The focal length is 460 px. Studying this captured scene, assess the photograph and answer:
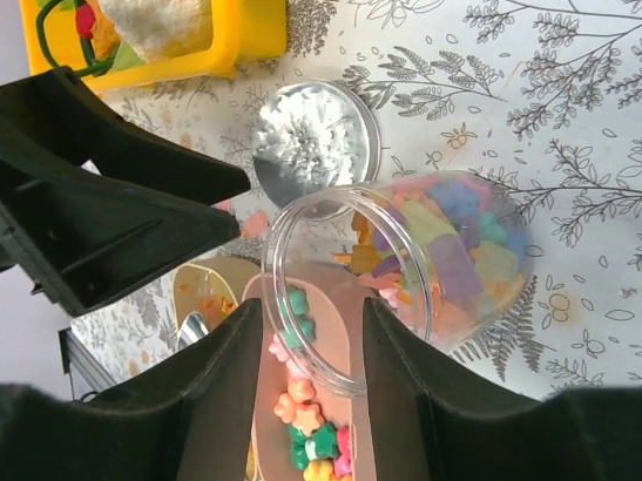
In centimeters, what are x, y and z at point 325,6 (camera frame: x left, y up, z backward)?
(-0.3, 14.2, -28.0)

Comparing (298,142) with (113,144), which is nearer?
(113,144)

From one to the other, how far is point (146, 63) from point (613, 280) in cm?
33.1

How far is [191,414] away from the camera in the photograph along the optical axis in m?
0.07

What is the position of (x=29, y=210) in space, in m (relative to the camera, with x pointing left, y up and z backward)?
(0.122, 0.013, -0.190)

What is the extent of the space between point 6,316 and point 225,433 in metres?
0.84

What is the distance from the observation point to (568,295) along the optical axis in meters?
0.21

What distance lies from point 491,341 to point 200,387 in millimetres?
202

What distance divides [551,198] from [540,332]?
2.57 inches

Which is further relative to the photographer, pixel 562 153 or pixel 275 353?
pixel 275 353

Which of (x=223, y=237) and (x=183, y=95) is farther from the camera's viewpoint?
(x=183, y=95)

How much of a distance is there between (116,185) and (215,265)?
0.525 ft

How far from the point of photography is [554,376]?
0.729ft

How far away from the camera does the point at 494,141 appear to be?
0.22 metres

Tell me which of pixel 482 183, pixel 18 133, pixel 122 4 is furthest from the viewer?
pixel 122 4

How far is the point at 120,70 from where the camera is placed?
13.95 inches

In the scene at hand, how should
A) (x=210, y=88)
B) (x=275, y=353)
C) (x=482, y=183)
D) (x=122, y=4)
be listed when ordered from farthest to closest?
(x=210, y=88) → (x=275, y=353) → (x=122, y=4) → (x=482, y=183)

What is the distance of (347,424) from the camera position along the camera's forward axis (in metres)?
0.32

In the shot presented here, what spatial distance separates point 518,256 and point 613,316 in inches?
1.84

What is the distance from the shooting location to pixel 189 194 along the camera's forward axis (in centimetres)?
27.3

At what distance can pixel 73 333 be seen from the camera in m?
0.81

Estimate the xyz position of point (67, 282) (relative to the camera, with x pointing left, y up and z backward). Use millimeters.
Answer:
(111, -18, -199)

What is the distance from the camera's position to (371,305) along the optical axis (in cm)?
13.3
